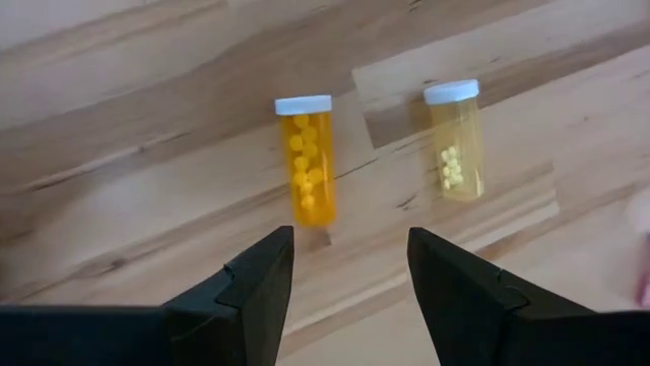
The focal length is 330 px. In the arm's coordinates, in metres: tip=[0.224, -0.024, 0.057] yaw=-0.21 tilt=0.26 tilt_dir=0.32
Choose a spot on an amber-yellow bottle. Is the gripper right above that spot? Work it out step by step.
Amber-yellow bottle: pixel (305, 163)
Where the gripper would land: (320, 198)
Offset right in the image: about -0.007 m
Offset up in the image: about 0.018 m
Image right, in the arm's axes = (cos(yaw), sin(yaw)) = (cos(-0.21), sin(-0.21)) = (0.978, -0.208)
Image up, in the arm's axes = (-sin(yaw), cos(yaw)) = (0.208, 0.978)
Move = offset right * image right + offset up * image up = -0.007 * (0.978, -0.208) + 0.018 * (0.208, 0.978) = (-0.003, 0.019) m
New position = tip + move = (0.224, -0.024) + (-0.003, 0.019) = (0.221, -0.005) m
Distance to move = sqrt((-0.003)^2 + 0.019^2) = 0.019 m
Lined up (within 0.02 m)? 0.019 < 0.02, so yes
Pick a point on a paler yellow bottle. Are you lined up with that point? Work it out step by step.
Paler yellow bottle: pixel (454, 141)
Where the gripper would land: (320, 198)
Offset right in the image: about 0.080 m
Offset up in the image: about 0.025 m
Image right, in the arm's axes = (cos(yaw), sin(yaw)) = (cos(-0.21), sin(-0.21)) = (0.978, -0.208)
Image up, in the arm's axes = (-sin(yaw), cos(yaw)) = (0.208, 0.978)
Move = offset right * image right + offset up * image up = 0.080 * (0.978, -0.208) + 0.025 * (0.208, 0.978) = (0.083, 0.008) m
New position = tip + move = (0.224, -0.024) + (0.083, 0.008) = (0.307, -0.016) m
Distance to move = sqrt(0.083^2 + 0.008^2) = 0.083 m
Lined up (within 0.02 m)? 0.083 >= 0.02, so no
